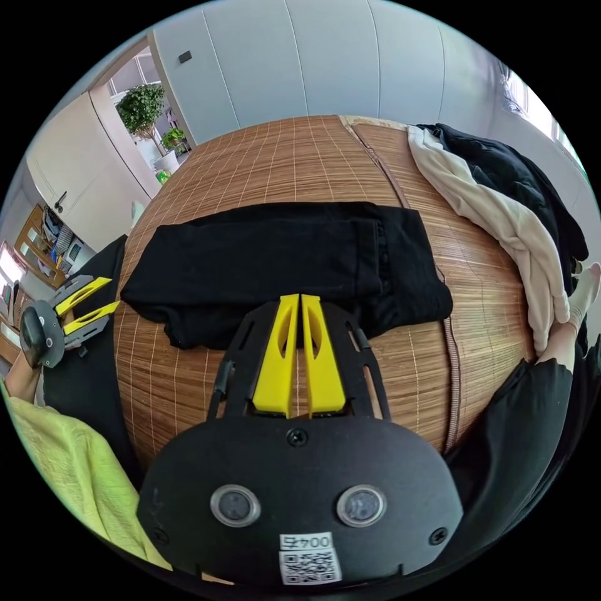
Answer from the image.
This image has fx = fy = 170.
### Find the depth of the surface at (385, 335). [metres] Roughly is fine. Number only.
0.19

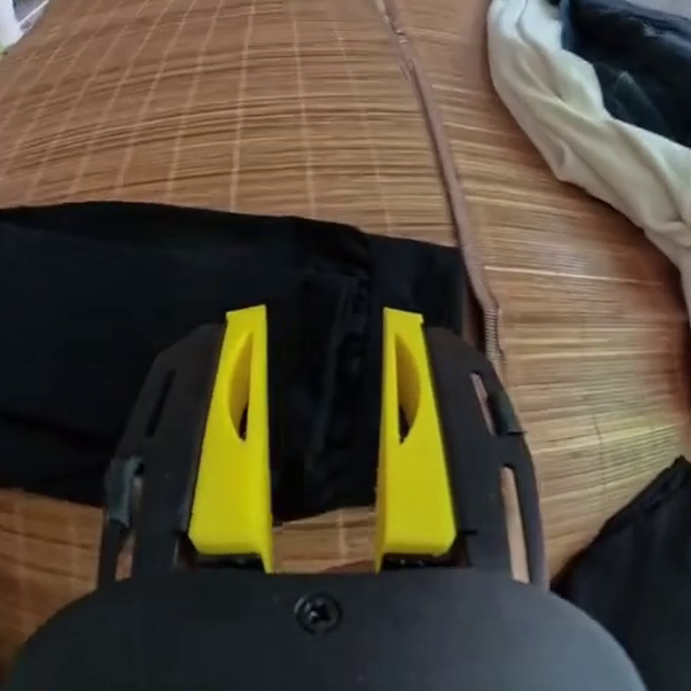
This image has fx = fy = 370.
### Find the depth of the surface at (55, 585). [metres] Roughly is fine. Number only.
0.19

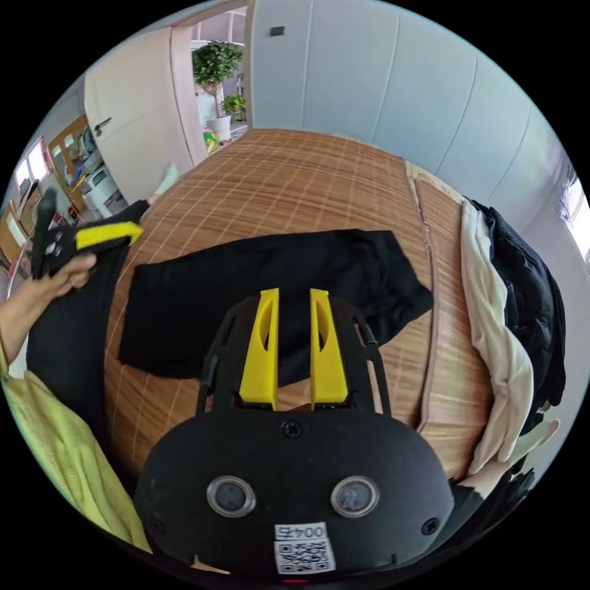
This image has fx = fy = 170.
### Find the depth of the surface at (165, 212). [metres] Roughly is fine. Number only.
0.35

